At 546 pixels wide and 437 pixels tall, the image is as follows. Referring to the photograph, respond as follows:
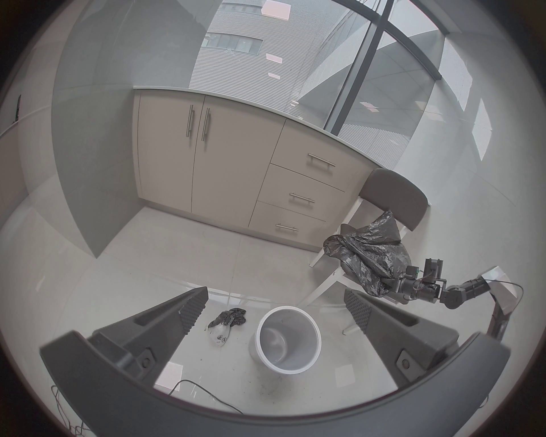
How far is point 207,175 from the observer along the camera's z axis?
717 millimetres

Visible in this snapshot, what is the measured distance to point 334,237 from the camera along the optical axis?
0.614 metres

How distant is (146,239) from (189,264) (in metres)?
0.327

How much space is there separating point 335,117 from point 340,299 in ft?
4.222

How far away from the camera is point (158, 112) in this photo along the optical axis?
496mm

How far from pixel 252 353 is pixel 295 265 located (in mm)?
614

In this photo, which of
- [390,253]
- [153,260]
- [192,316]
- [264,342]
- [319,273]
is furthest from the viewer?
[319,273]

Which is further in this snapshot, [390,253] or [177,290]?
[177,290]

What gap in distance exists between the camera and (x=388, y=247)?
0.509m

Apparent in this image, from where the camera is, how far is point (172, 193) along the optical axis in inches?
30.42

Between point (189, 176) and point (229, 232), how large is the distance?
46.1 centimetres

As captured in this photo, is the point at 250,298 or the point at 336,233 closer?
the point at 250,298

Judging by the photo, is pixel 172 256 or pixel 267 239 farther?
pixel 267 239

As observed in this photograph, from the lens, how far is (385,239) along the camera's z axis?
0.543 metres

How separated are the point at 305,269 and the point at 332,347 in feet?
1.704

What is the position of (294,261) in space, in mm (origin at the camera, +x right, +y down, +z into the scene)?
(151, 303, 1012)

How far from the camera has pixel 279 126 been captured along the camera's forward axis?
583 mm

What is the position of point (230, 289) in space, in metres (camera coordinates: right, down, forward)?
(-0.220, 0.368, 0.701)

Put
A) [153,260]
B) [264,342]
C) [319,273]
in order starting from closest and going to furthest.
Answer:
[264,342]
[153,260]
[319,273]

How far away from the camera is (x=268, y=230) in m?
0.954

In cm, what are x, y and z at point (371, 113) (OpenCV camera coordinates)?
(79.5, -84.6, 89.3)

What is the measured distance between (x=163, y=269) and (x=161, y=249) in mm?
136

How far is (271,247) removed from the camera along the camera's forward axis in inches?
41.11
